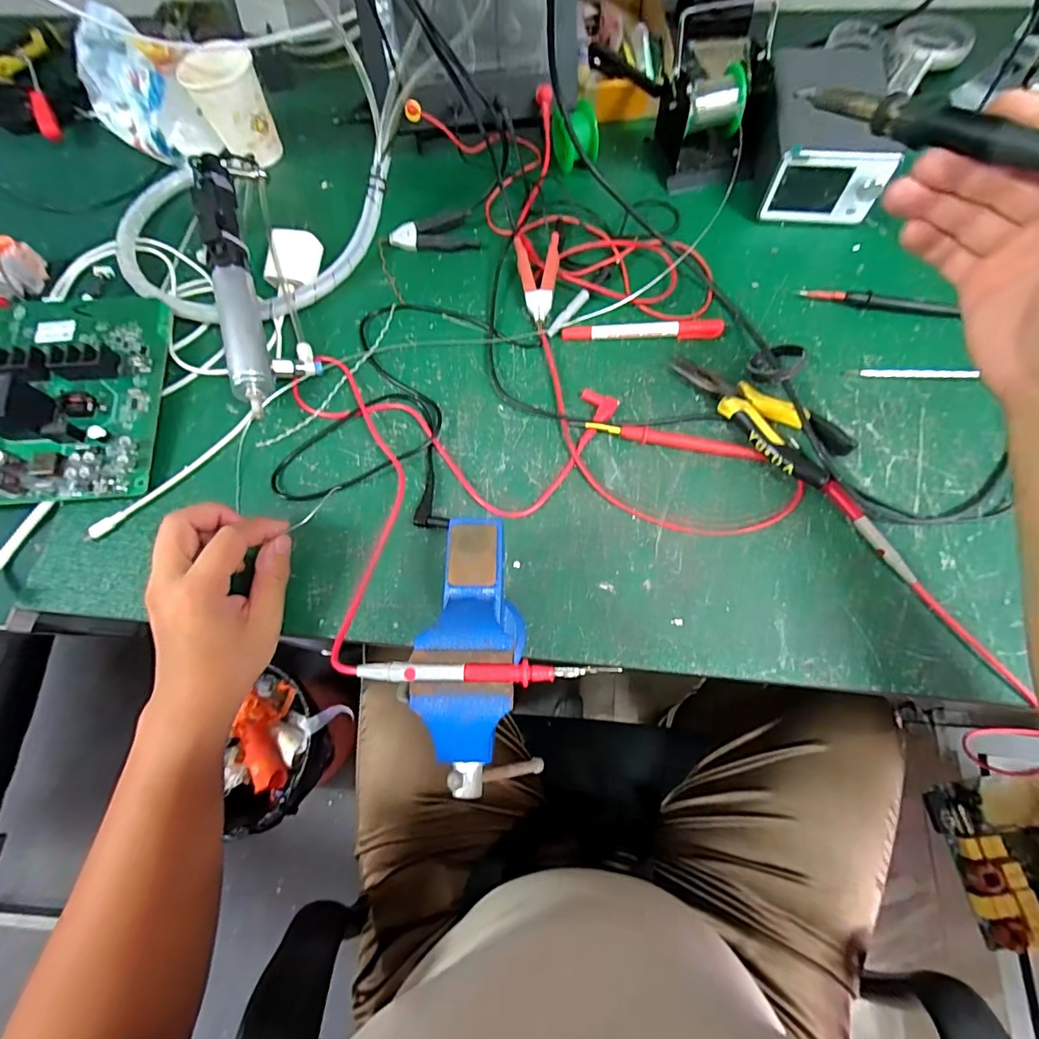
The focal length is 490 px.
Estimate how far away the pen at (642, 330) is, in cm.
43.3
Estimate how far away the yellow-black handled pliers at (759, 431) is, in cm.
39.3
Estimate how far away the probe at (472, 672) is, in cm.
25.0
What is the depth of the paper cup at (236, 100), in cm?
51.7
